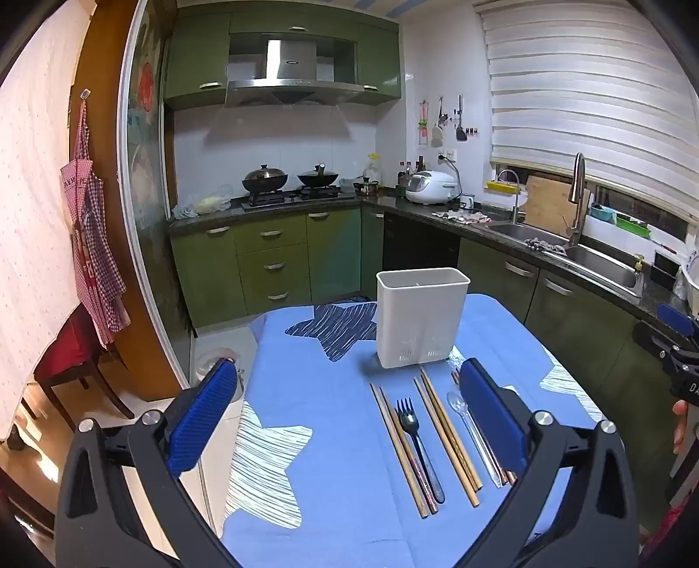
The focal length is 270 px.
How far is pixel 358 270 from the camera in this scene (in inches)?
79.56

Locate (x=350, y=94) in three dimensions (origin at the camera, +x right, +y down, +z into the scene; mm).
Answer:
(27, -1398, 1596)

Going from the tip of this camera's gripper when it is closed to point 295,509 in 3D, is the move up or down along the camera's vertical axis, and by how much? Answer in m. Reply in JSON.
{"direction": "down", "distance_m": 0.218}

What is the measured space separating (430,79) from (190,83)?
1.693 meters

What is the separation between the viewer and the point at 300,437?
321 millimetres

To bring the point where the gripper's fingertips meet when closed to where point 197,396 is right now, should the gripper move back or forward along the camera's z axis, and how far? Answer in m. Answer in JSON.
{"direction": "back", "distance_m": 0.052}

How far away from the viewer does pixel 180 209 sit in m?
1.473

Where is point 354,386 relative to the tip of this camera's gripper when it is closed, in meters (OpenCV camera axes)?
(0.012, 0.126, 0.281)

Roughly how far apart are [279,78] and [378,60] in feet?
2.586

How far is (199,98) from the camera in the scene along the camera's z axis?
1.283m

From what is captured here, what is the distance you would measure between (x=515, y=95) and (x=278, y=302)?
210.0cm

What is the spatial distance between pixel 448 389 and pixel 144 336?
3.969 feet

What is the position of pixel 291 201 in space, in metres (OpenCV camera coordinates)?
(-0.371, -0.566, 1.704)

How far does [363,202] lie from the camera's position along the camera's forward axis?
1.753 meters

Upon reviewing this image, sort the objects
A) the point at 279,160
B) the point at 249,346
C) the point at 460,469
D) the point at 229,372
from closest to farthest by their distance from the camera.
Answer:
the point at 229,372
the point at 460,469
the point at 249,346
the point at 279,160

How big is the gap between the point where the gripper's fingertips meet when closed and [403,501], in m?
0.244

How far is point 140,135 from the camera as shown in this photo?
84.4 centimetres

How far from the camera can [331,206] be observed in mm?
1708

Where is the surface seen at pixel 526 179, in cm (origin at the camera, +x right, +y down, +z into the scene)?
(107.2, -64.0, 124.8)

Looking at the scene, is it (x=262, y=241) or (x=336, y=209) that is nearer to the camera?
(x=262, y=241)

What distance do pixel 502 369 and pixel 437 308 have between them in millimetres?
188

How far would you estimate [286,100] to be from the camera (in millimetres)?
1629

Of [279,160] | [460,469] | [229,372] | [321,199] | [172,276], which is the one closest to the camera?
[229,372]

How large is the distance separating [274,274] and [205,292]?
476 mm

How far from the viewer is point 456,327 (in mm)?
427

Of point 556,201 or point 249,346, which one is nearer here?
point 556,201
